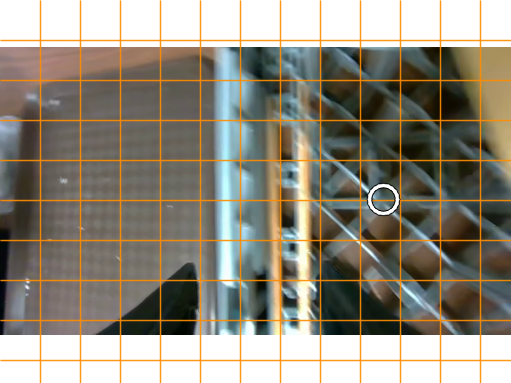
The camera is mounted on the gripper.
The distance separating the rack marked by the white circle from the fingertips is 17 cm.
